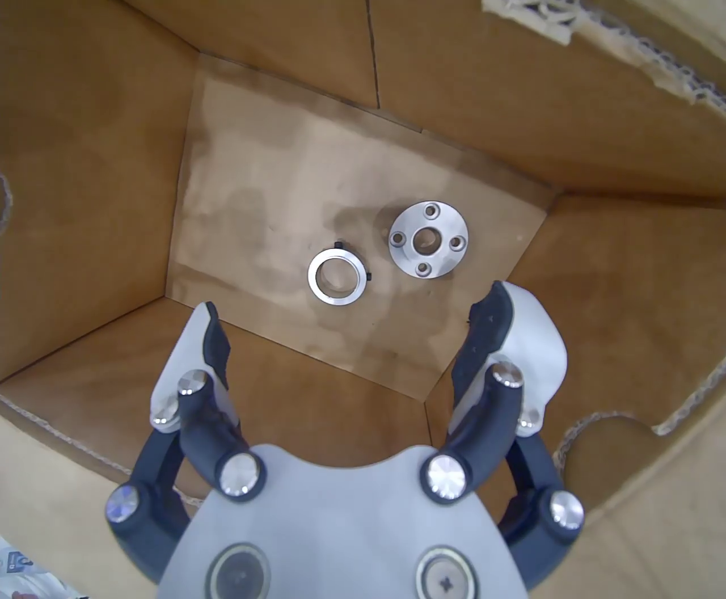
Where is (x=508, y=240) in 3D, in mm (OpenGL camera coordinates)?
(122, 41, -205)

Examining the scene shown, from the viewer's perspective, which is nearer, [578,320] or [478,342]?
[478,342]

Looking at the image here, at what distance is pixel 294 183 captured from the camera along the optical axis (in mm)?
214

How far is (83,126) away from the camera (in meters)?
0.137

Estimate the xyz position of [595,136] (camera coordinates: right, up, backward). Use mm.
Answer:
(91, 58, -92)

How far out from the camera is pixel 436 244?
0.650ft

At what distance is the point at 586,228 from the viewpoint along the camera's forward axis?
15.2 cm

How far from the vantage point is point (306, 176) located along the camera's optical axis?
0.211 meters

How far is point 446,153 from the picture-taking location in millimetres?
190

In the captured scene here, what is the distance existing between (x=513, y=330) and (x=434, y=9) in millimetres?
90

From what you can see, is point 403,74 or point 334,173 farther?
point 334,173

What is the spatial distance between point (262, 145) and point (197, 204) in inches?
3.14

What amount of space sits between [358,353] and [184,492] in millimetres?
163

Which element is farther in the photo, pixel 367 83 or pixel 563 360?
pixel 367 83

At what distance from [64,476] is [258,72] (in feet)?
0.921

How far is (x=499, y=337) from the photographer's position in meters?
0.078

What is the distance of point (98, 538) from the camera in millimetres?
137

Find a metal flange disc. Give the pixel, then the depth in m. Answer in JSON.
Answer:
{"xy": [429, 239], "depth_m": 0.202}

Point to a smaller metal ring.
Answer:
(338, 275)
